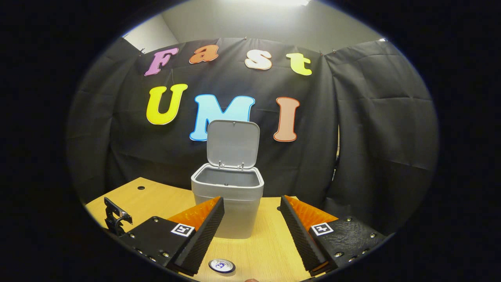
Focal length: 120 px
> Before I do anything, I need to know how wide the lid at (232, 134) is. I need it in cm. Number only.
19.1
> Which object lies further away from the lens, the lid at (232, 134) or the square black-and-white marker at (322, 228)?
lid
